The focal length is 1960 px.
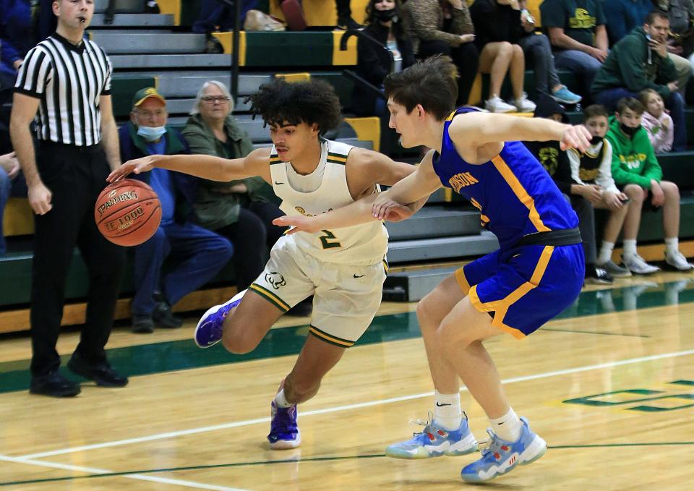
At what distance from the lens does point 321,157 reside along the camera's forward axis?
25.8 feet

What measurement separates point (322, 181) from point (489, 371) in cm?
129

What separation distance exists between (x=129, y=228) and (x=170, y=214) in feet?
15.8

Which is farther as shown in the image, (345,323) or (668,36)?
(668,36)

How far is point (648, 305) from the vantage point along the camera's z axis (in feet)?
47.8

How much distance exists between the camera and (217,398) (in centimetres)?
974

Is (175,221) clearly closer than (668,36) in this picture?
Yes

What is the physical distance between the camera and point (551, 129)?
20.0 ft

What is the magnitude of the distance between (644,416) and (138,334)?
5109 mm

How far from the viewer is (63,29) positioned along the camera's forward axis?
9.71 meters

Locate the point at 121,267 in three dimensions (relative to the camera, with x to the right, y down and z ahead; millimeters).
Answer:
(-1158, 111, 10022)

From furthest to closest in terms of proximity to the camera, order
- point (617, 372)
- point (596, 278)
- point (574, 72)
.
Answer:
point (574, 72), point (596, 278), point (617, 372)

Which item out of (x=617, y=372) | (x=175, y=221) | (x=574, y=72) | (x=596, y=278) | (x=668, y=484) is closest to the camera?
(x=668, y=484)

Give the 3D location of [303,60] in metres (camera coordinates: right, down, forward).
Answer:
(-0.40, -1.72, 18.13)

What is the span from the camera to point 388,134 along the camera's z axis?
17.2 metres

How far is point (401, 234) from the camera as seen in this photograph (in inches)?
646

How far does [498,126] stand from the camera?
255 inches

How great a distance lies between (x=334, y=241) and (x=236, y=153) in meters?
5.79

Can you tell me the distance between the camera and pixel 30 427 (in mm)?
8664

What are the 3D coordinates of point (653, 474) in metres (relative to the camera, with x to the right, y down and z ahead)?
(1.09, 0.81, 6.94)

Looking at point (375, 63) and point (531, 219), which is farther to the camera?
point (375, 63)

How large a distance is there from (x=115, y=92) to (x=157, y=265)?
7.89 ft

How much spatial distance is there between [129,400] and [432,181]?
3.03 meters
